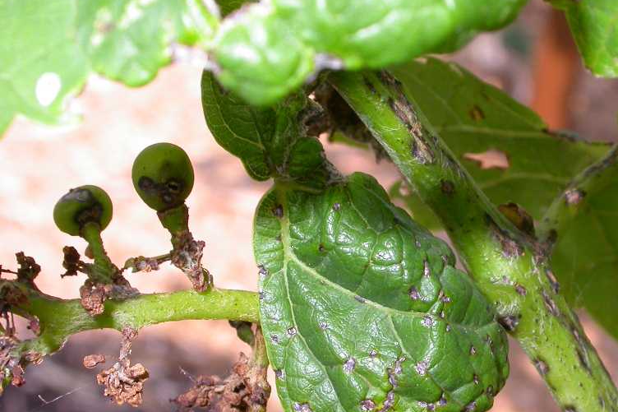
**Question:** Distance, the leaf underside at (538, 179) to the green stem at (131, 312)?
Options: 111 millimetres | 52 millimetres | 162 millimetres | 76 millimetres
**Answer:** 76 millimetres

